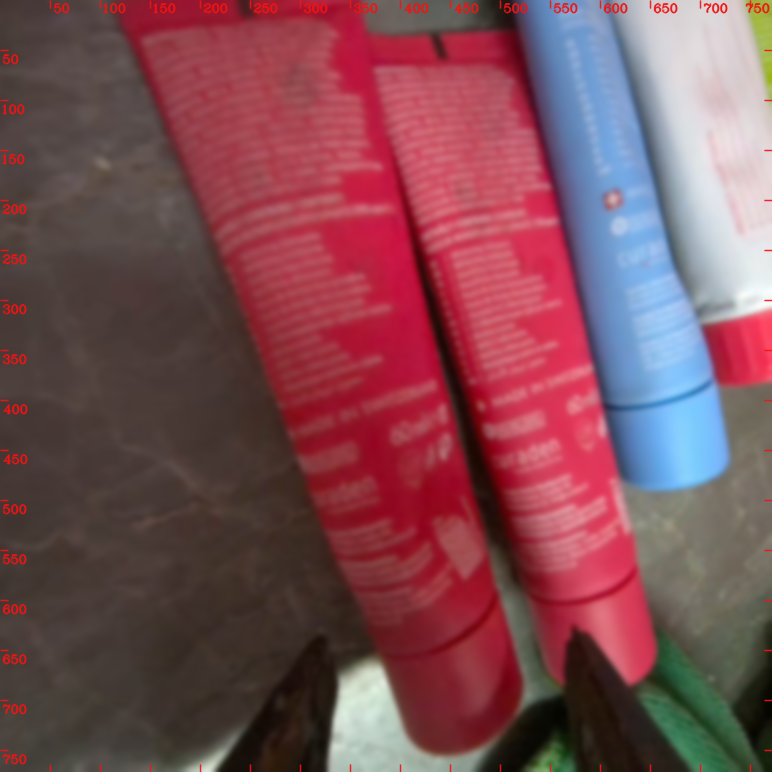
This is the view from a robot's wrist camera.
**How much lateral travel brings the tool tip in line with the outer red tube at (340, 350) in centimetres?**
2.0cm to the left.

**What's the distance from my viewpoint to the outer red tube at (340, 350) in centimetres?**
8.0cm.

